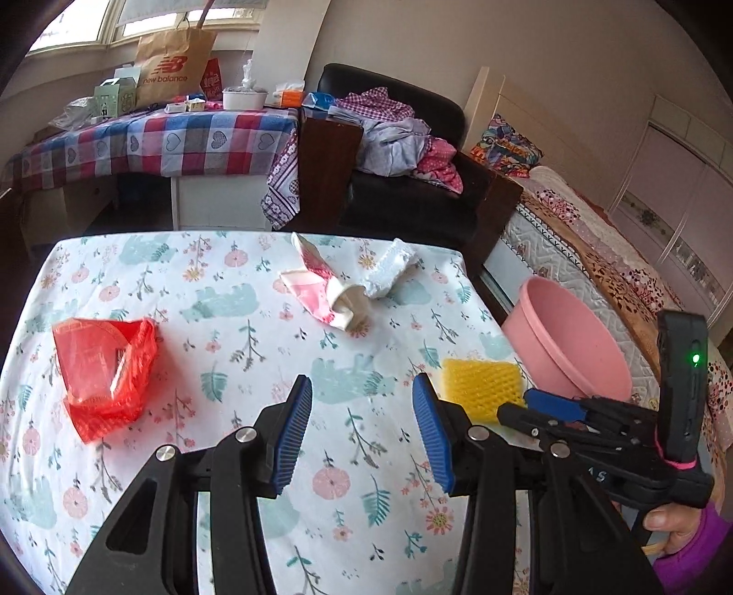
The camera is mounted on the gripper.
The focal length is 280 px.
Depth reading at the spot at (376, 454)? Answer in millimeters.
168 mm

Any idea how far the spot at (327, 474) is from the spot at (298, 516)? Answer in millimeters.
33 mm

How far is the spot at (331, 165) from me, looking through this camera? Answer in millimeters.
786 mm

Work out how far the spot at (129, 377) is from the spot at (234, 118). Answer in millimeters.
822 mm

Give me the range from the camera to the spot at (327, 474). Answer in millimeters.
150 mm

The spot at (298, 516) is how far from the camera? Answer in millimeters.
125 mm

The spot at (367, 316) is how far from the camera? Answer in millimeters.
255 mm

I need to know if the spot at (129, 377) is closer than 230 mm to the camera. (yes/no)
Yes

